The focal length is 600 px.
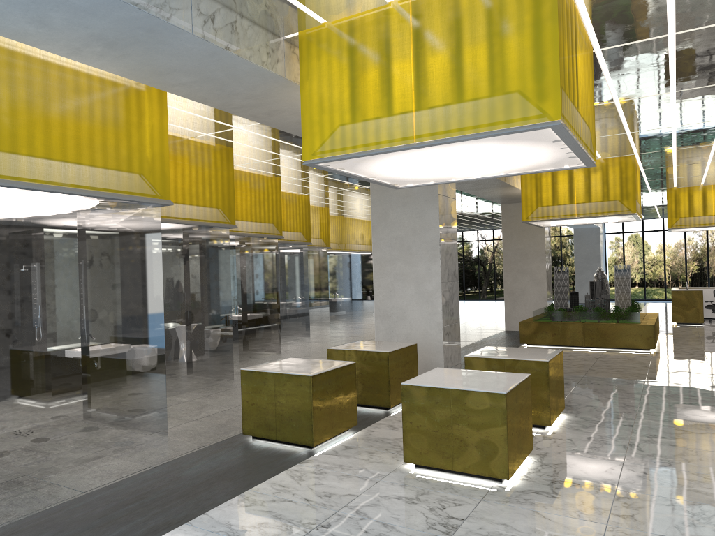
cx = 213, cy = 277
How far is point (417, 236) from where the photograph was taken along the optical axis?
13.8 m

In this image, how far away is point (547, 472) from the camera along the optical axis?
7671 mm

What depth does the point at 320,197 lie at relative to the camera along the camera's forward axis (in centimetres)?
2561

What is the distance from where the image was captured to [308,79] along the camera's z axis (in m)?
8.01

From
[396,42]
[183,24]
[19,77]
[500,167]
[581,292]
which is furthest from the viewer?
[581,292]

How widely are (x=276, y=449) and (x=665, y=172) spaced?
20.4m

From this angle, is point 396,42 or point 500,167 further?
point 500,167

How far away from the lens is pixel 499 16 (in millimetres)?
6551

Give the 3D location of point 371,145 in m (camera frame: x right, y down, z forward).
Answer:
(2.00, -1.65, 7.48)

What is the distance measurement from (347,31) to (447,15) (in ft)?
4.13

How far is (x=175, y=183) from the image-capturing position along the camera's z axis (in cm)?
1338

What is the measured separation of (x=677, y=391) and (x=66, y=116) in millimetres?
13071

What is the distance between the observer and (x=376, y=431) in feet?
32.3

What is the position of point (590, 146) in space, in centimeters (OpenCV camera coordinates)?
(528, -183, 833)

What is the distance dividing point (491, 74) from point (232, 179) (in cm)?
889

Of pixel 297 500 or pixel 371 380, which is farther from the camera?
pixel 371 380

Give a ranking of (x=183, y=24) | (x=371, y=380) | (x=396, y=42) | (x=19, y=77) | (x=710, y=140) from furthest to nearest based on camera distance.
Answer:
(x=710, y=140)
(x=371, y=380)
(x=19, y=77)
(x=396, y=42)
(x=183, y=24)

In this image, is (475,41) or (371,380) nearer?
(475,41)

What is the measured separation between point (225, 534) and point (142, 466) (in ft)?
8.34

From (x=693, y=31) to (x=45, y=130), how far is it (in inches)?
359

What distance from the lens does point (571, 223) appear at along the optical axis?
68.8 feet

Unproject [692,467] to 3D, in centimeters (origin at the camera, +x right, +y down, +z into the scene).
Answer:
(617, 246, 768)

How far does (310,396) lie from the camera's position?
28.8ft
